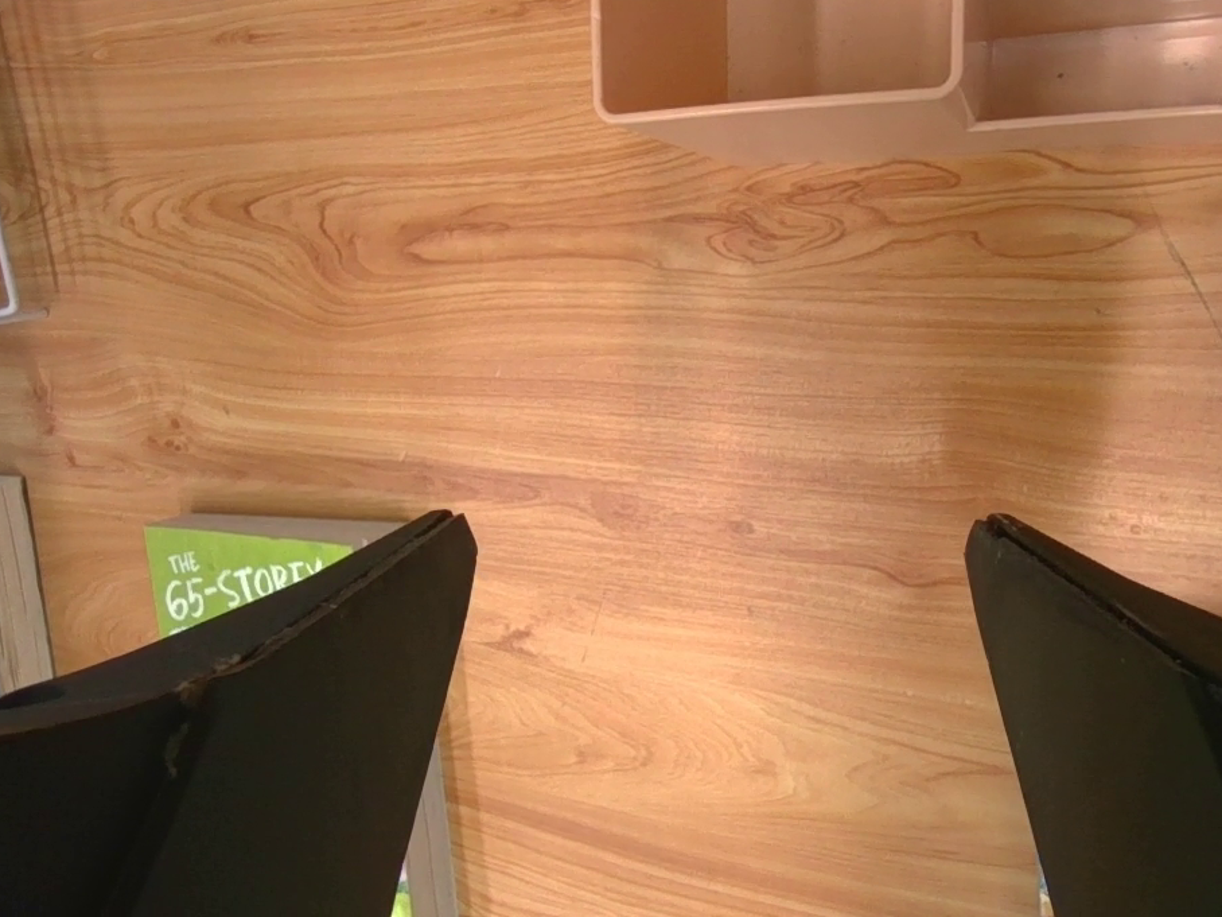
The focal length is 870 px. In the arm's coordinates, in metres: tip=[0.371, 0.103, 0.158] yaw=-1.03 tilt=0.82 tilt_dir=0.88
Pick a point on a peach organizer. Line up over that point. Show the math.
Peach organizer: at (785, 53)
Where the gripper would land: (868, 432)
Gap right in the picture ≈ -0.025 m
Gap up in the picture ≈ 0.120 m
Picture right, in the arm's axes = (cos(yaw), sin(yaw)) = (cos(-1.03), sin(-1.03)) = (0.515, -0.857)
Picture up, in the arm's axes = (-sin(yaw), cos(yaw)) = (0.857, 0.515)
Move = gap right × picture right + gap up × picture up = -0.025 × (0.515, -0.857) + 0.120 × (0.857, 0.515) = (0.090, 0.083) m
Goal = tip + move = (0.371, 0.103) + (0.090, 0.083) = (0.461, 0.186) m
Distance to move = √(0.090² + 0.083²) = 0.122 m
Lined up to begin with (within 0.02 m)? 0.122 ≥ 0.02, so no
